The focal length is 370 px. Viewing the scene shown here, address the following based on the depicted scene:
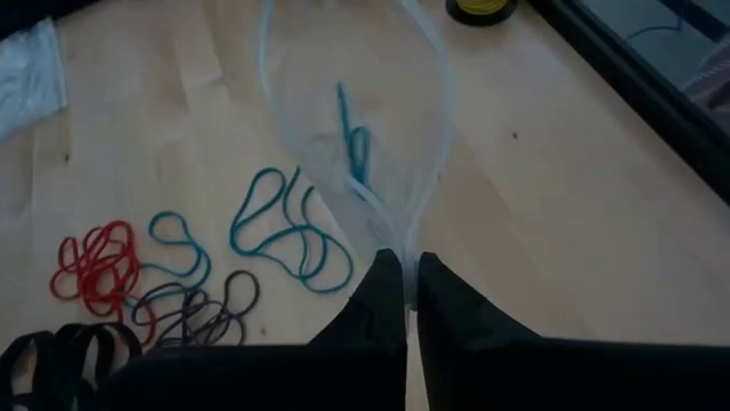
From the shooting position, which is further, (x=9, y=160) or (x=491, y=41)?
(x=9, y=160)

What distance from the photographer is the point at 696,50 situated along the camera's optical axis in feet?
3.522

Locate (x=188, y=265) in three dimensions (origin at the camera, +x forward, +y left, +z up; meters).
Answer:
(0.298, 0.145, -0.047)

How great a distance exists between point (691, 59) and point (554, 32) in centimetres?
109.6

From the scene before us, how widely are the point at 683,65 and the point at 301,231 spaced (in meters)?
1.306

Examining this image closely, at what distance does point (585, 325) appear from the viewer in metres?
0.232

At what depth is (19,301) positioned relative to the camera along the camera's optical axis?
31.1cm

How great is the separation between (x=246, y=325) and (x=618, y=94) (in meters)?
0.340

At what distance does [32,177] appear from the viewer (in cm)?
36.9

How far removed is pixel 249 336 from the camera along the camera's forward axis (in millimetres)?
266

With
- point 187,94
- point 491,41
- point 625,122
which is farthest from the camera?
point 187,94

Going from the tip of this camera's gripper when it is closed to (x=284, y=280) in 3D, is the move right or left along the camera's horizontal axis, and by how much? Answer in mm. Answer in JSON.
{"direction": "left", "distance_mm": 73}

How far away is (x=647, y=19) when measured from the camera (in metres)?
1.156

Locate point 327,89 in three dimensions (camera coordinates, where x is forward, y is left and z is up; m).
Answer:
(0.339, 0.037, 0.107)

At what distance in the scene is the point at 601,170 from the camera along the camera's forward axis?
0.889 feet

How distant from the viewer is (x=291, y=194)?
309mm

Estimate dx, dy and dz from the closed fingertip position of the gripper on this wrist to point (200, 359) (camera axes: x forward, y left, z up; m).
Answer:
(-0.075, 0.026, 0.004)

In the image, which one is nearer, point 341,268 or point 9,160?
point 341,268

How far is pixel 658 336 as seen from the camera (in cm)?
22.3

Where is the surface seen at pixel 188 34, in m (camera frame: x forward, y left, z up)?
(0.418, 0.204, 0.196)

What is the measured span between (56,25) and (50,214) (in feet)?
0.942

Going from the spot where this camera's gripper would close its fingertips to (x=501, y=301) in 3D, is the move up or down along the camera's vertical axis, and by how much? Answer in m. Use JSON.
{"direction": "down", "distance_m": 0.045}

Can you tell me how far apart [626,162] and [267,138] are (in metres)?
0.291

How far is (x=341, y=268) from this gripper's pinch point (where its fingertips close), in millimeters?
171

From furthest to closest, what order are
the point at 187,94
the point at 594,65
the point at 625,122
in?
1. the point at 187,94
2. the point at 594,65
3. the point at 625,122

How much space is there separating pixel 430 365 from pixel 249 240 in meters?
0.245

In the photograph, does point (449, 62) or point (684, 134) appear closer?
point (684, 134)
